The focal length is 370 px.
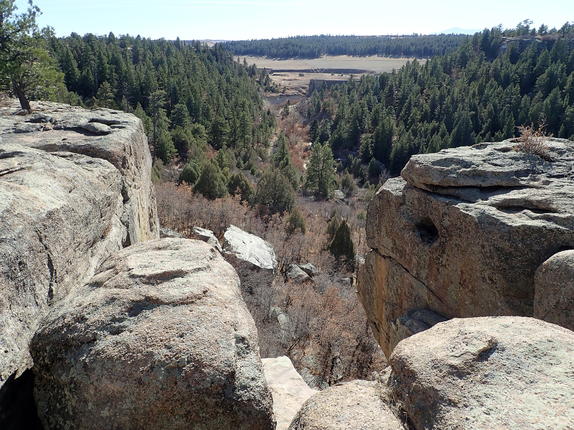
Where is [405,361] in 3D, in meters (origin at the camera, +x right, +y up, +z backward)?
(1.33, -1.65, -4.20)

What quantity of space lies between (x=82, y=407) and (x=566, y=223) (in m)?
7.53

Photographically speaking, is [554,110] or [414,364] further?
[554,110]

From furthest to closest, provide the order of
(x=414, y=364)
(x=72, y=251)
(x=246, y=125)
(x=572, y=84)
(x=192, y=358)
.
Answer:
(x=572, y=84) > (x=246, y=125) > (x=72, y=251) > (x=414, y=364) > (x=192, y=358)

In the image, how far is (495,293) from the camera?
6.96 m

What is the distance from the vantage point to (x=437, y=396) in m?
3.67

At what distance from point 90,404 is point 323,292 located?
25.1 meters

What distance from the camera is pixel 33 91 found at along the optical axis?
14.3 metres

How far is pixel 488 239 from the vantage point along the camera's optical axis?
7.01 m

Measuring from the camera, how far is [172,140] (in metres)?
53.5

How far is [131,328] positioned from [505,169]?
7928mm

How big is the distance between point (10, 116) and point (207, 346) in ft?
34.6

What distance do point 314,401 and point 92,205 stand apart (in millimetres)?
4216

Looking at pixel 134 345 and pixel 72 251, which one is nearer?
pixel 134 345

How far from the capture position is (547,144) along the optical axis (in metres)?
8.66

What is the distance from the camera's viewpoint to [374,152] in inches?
3095

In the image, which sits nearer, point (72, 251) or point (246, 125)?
point (72, 251)

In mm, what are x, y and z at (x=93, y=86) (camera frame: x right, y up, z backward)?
(-35103, 23411, -67812)

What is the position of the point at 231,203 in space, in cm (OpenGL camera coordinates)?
(-543, 114, -3666)

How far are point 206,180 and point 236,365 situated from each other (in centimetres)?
3475

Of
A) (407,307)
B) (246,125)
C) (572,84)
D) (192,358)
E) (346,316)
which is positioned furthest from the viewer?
(572,84)

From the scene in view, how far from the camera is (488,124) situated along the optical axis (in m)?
78.5

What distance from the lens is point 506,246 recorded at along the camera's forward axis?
6.75 m
